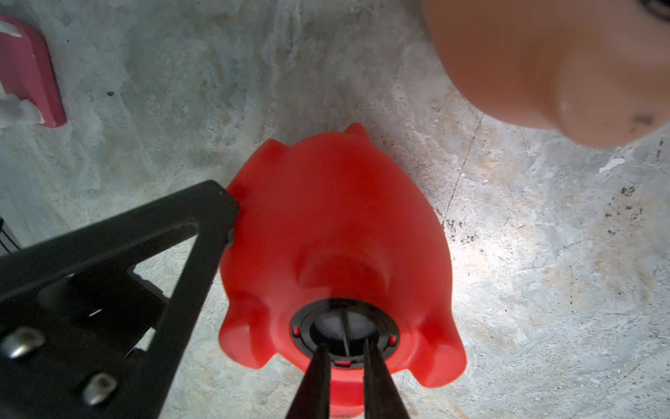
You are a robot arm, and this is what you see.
The picture puts the point at [364, 125] at a depth of 16.3 cm.
The depth of the point at [184, 45] is 18.2 cm.
The range from the camera to the point at [406, 159] is 16.2 cm.
The scene depth at the point at [307, 323] is 9.2 cm.
The camera sees the point at [461, 272] at a depth of 17.5 cm.
Between the point at [161, 388] and the point at [204, 395], the more distant from the lens is the point at [204, 395].
